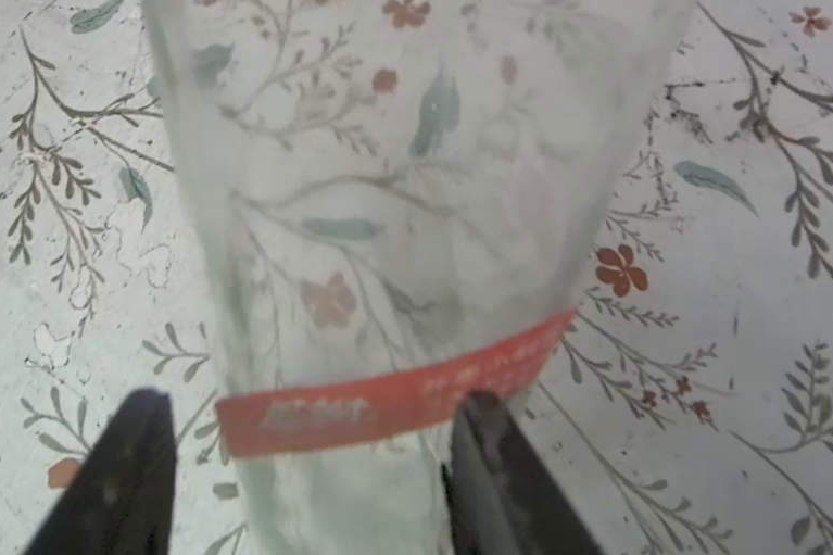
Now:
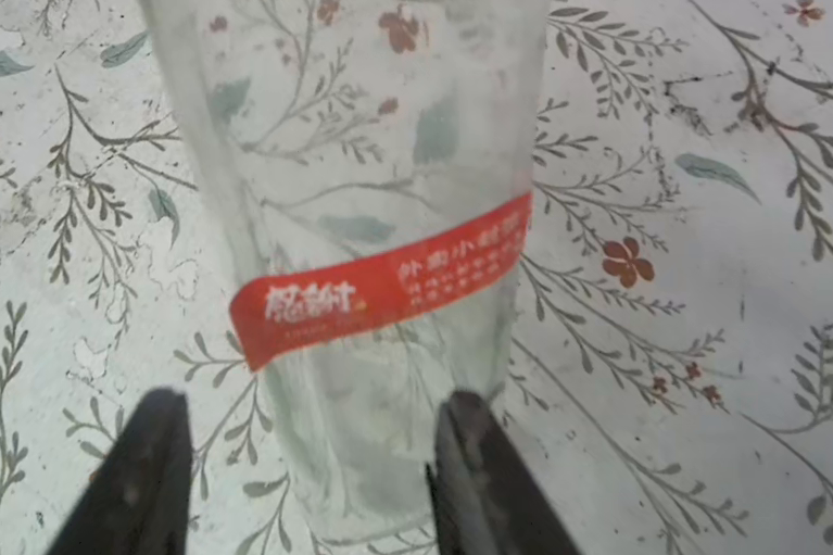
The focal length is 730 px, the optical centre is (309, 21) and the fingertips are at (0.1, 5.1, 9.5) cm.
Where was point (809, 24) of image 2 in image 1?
[815, 34]
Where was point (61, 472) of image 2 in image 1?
[17, 466]
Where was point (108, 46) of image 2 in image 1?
[78, 10]
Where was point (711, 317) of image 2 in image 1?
[704, 331]
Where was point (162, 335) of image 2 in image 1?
[130, 323]
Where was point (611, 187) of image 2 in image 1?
[608, 191]
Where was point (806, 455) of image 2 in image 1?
[793, 476]
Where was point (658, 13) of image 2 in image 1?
[663, 13]
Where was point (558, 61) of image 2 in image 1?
[559, 56]
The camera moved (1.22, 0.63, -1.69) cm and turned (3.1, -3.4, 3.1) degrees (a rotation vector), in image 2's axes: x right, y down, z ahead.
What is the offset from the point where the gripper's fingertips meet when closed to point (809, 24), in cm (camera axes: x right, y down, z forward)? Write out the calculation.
Match in image 1: (815, 34)
Lens distortion: small
With the camera's turn undone = (815, 34) rotated by (-3.1, 3.4, -3.1) degrees = (884, 45)
Disparity in x = 884 - 809 = 75 px
Pixels from centre = 884 - 309 = 575 px
Depth = (focal length * move right - pixels from centre * move ahead) / disparity = (730 * 1.22 - 575 * (-1.69)) / 75 = (890.6 - (-971.75)) / 75 = 1862.35 / 75 = 24.8 cm
Right of the camera = (x - centre x) * depth / focal length = (809 - 309) * 24.8 / 730 = 17.0 cm
Down from the camera = (y - centre y) * depth / focal length = (24 - 21) * 24.8 / 730 = 0.1 cm
From the fingertips = (right, down, depth) - fingertips = (17.0, 0.1, 24.8) - (0.1, 5.1, 9.5) = (16.9, -5.0, 15.3) cm
Would the fingertips close on that exact spot? no
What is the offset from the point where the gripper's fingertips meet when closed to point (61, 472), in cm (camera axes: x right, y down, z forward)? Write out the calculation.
Match in image 1: (17, 466)
Lens distortion: small
With the camera's turn undone = (17, 466) rotated by (-3.1, 3.4, -3.1) degrees = (82, 526)
Disparity in y = 526 - 472 = 54 px
Pixels from centre = 526 - 21 = 505 px
Depth = (focal length * move down - pixels from centre * move ahead) / disparity = (730 * 0.63 - 505 * (-1.69)) / 54 = (459.9 - (-853.45)) / 54 = 1313.35 / 54 = 24.3 cm
Right of the camera: about -8.3 cm
Down from the camera: about 14.1 cm
From the fingertips = (right, down, depth) - fingertips = (-8.3, 14.1, 24.3) - (0.1, 5.1, 9.5) = (-8.4, 9.0, 14.8) cm
Would the fingertips close on that exact spot? no
